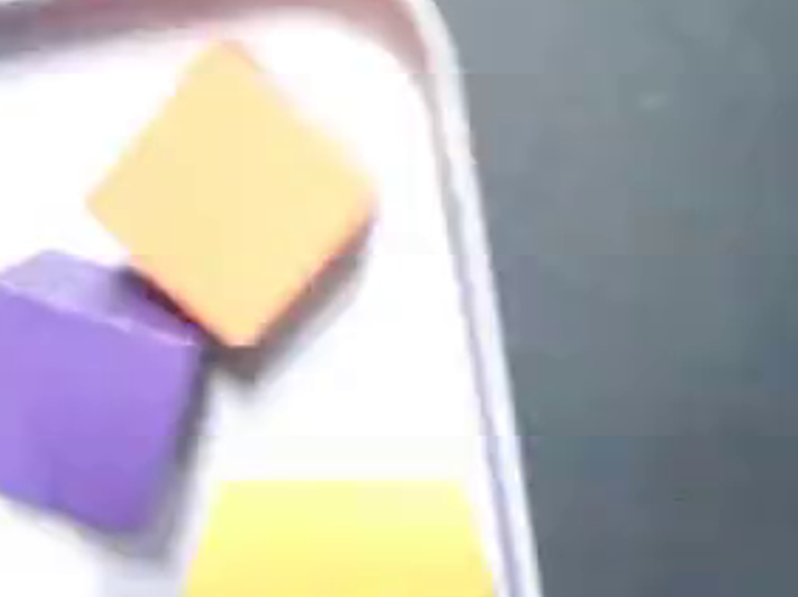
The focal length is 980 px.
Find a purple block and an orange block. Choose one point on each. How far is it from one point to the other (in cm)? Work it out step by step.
Purple block: at (69, 386), depth ≈ 11.7 cm
Orange block: at (236, 196), depth ≈ 11.5 cm
Offset across the image ≈ 3.0 cm
Depth offset = 11.7 − 11.5 = 0.2 cm
Distance = √(offset across the image² + depth offset²) = √(3.0² + 0.2²) = 3.0 cm
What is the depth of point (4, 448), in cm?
11.9
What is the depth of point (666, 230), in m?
0.132
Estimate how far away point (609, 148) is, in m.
0.130
